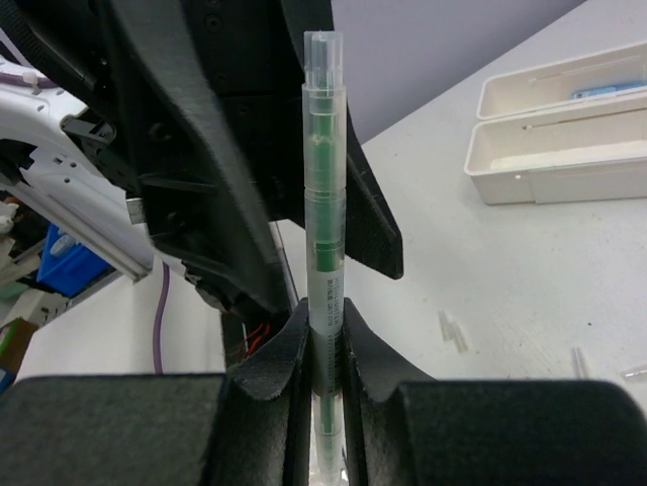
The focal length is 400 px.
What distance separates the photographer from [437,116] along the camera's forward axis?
2.147 feet

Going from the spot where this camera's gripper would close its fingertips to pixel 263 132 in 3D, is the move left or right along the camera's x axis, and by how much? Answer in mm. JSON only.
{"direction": "left", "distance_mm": 25}

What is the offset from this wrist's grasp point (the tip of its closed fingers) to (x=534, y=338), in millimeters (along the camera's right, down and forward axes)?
(192, 66, 222)

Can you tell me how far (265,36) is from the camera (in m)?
0.142

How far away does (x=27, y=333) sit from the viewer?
7.122 ft

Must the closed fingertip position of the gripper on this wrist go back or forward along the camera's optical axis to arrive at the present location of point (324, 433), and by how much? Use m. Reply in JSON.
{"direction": "back", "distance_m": 0.035}

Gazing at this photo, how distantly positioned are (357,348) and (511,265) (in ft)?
1.262

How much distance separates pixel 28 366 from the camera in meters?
0.769

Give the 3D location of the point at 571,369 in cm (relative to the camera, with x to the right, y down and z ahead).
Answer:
(20.9, 10.4, 34.2)

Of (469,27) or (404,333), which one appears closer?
(404,333)

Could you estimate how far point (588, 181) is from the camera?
1.338ft

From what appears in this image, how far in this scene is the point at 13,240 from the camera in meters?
1.309

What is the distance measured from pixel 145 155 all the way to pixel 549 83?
556 millimetres

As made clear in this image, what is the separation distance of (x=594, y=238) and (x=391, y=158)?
1.068 feet

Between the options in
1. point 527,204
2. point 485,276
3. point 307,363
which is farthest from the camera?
point 527,204

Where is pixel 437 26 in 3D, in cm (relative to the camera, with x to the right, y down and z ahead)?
(17.7, -37.2, 66.0)

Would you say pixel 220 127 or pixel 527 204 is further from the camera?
pixel 527 204

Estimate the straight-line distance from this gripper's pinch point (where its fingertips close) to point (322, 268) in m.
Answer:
0.048

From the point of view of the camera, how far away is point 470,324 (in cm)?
41.0

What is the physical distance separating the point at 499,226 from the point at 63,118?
0.437 meters

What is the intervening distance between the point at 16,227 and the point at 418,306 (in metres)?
1.410

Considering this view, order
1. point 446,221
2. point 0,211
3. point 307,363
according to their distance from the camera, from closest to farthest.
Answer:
point 307,363 → point 446,221 → point 0,211

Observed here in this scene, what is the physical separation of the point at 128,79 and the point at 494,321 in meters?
0.381

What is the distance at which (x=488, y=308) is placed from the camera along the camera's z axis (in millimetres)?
412

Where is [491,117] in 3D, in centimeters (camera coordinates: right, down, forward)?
(20.0, -16.3, 49.2)

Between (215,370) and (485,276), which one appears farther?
(215,370)

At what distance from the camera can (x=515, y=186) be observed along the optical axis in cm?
44.8
